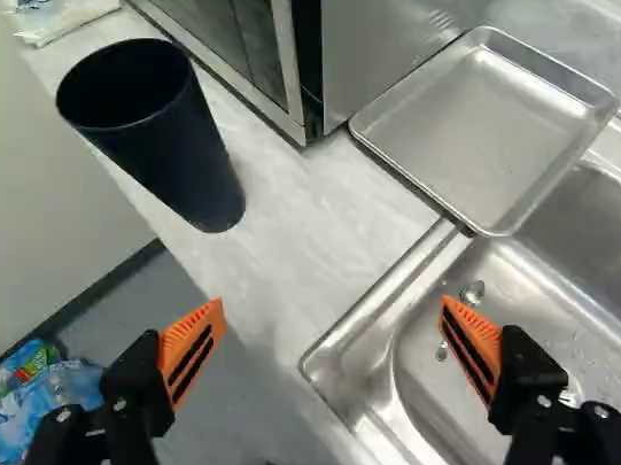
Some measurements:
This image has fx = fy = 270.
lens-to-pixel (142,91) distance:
0.234 m.
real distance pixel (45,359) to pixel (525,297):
1.461 m.
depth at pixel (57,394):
0.883 m.
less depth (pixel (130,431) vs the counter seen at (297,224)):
Pixel (130,431).
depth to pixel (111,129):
0.170 m.
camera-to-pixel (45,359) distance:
0.991 m.
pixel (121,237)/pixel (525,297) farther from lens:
Pixel (121,237).
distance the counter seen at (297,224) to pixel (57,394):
1.101 m.
